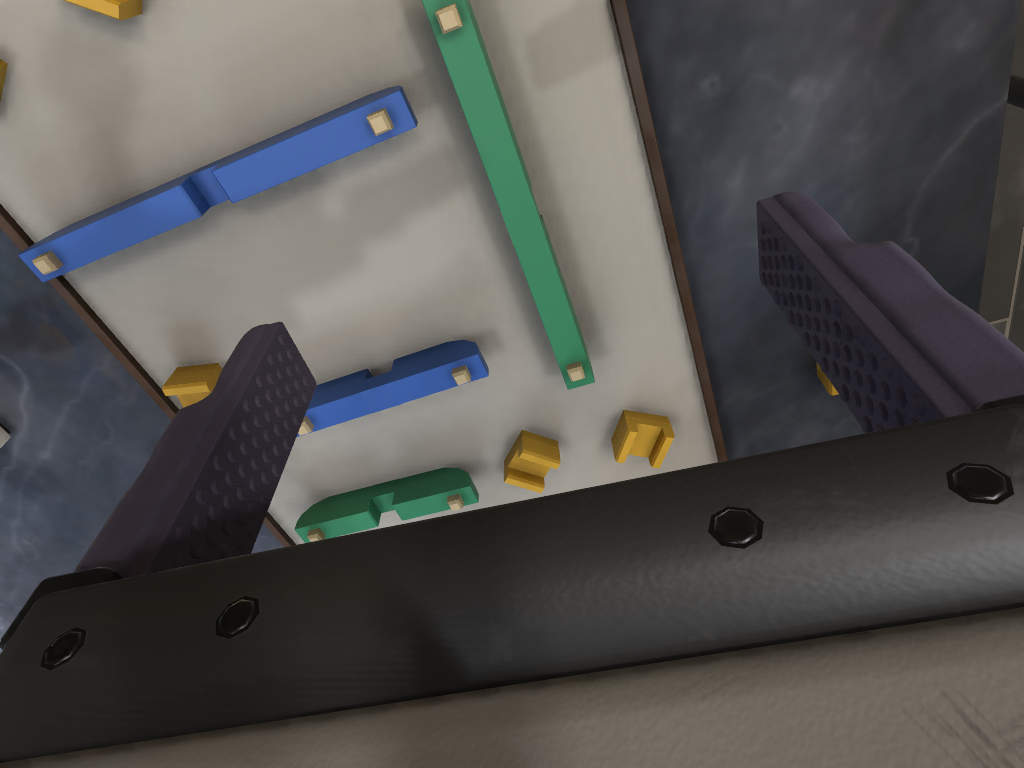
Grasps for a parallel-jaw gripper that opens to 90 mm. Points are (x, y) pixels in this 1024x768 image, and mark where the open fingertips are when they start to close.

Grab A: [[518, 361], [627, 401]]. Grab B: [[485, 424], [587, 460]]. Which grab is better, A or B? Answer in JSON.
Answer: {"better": "B", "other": "misses"}

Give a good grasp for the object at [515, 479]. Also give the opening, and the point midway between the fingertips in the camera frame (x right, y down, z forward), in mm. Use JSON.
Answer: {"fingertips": [[496, 444], [565, 464]], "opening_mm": 49, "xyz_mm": [13, 46, 418]}

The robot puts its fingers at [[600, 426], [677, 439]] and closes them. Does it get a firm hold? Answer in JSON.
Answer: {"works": true}

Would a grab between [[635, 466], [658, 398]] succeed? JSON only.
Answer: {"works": true}

